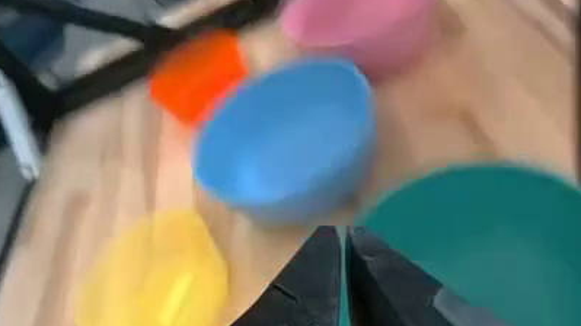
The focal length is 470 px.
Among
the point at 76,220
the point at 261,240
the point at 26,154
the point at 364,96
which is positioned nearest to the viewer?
the point at 364,96

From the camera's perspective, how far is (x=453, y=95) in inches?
15.90

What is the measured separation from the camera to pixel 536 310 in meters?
0.250

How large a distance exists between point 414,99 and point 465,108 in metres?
0.048

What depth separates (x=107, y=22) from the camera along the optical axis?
0.615 meters

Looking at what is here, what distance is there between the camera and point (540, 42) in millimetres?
403

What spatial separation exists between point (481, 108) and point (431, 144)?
0.168ft

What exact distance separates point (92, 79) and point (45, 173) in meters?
0.168

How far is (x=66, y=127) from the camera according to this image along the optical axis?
67.1cm

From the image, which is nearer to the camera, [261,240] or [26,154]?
[261,240]

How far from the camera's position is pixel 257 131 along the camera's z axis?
42.9 cm

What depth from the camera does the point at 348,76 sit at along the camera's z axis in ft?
1.219

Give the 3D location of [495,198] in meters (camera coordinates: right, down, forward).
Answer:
(0.117, 0.020, 0.266)

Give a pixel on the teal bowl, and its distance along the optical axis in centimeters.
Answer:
(511, 253), 27.1 centimeters

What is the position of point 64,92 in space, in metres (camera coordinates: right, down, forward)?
(-0.332, -0.104, 0.707)

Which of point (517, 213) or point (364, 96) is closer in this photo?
point (517, 213)

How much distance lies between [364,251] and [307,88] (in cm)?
33.3

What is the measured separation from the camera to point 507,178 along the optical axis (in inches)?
10.08
